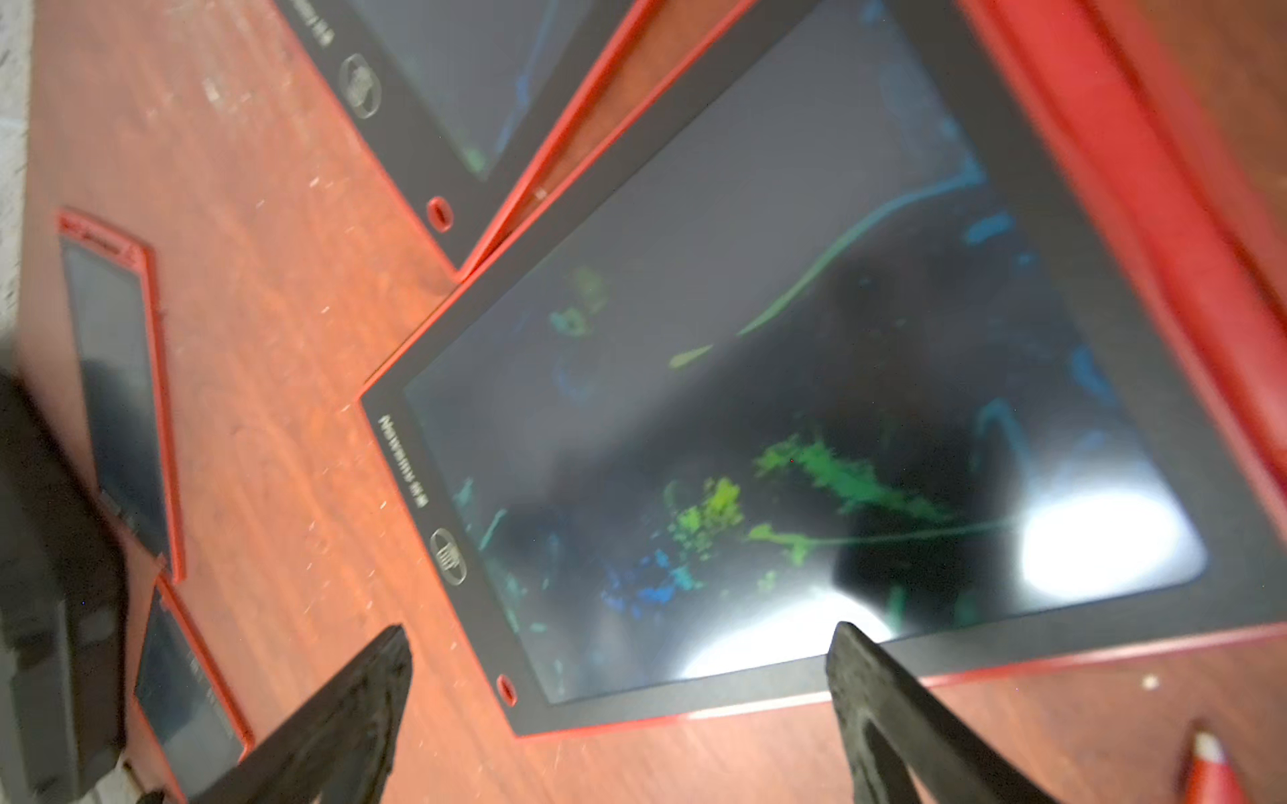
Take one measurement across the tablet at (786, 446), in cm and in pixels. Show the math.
Real size ≈ 20.8 cm
Endpoints: (468, 636), (1110, 254)
Apparent size = √((1110 - 468)² + (636 - 254)²) = 747 px
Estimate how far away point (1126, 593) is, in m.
0.084
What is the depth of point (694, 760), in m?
0.138
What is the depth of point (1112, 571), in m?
0.084
